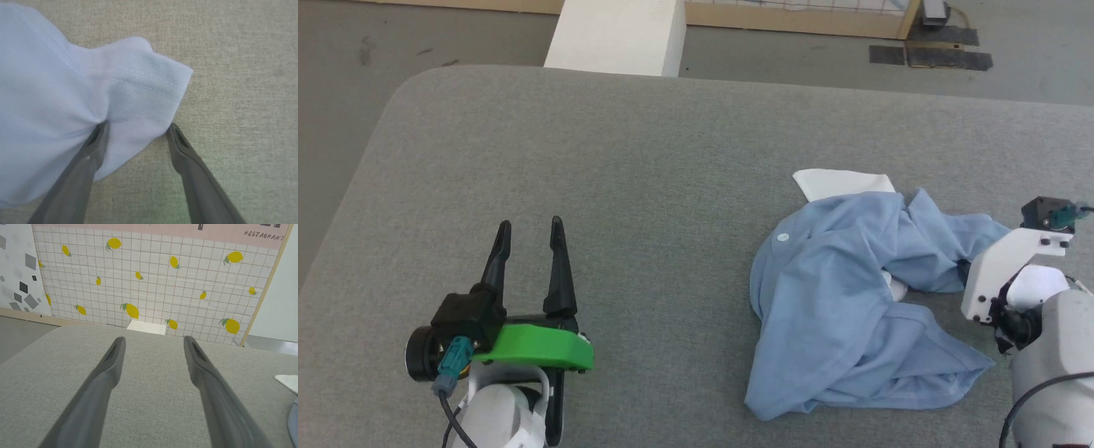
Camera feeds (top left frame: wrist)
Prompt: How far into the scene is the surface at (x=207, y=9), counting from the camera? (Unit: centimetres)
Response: 11.9 centimetres

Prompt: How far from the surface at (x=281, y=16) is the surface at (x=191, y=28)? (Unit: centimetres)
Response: 7.1 centimetres

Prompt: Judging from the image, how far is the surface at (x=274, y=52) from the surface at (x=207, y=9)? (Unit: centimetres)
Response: 5.8 centimetres

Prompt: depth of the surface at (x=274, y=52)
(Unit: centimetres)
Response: 11.6 centimetres

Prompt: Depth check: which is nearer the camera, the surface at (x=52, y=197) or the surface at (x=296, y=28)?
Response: the surface at (x=52, y=197)

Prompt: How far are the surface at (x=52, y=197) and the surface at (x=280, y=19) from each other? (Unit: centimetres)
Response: 18.4 centimetres

